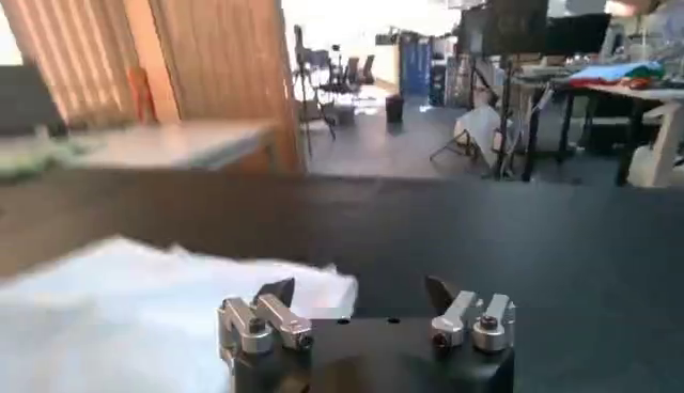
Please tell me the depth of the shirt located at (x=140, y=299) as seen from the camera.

Close to 12 in.

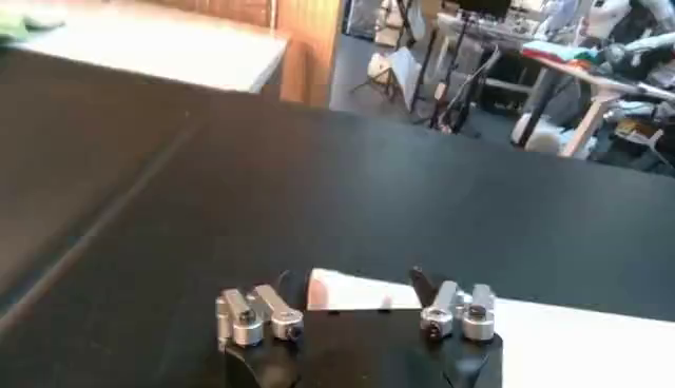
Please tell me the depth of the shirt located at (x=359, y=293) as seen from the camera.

Close to 10 in.

